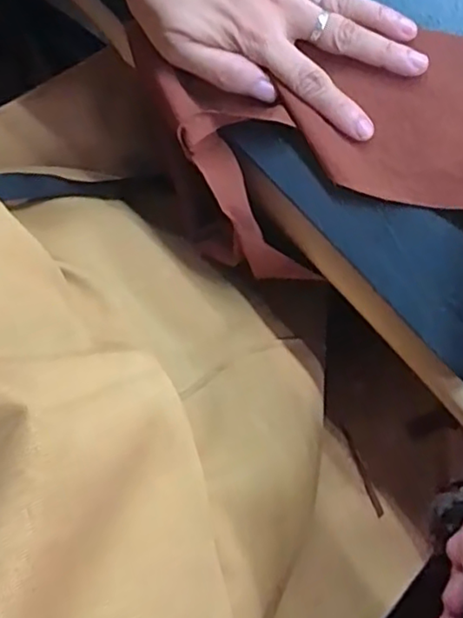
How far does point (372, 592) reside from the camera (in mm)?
412

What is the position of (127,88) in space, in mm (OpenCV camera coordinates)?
(-78, -167, 456)

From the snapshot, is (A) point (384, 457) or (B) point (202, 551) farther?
(A) point (384, 457)

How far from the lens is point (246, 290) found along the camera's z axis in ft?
1.297

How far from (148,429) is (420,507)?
28.1cm

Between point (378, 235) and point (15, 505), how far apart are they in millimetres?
210

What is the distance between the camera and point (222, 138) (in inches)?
12.72

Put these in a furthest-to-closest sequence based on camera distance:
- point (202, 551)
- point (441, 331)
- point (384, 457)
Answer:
point (384, 457)
point (441, 331)
point (202, 551)

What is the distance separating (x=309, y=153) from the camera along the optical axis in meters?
0.307

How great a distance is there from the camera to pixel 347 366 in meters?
0.438

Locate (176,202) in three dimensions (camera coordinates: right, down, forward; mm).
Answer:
(-34, -72, 409)

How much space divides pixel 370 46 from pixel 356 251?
0.108 meters

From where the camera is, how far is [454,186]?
0.964 feet

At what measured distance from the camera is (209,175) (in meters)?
0.319

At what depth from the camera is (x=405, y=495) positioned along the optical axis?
42.7 centimetres

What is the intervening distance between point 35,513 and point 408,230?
0.214 meters

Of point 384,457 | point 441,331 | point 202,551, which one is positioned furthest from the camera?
point 384,457

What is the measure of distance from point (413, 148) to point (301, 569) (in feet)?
0.838

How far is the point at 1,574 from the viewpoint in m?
0.149

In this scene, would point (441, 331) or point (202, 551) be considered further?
point (441, 331)

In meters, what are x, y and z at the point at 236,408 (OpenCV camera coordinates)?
(0.006, 0.046, 0.335)
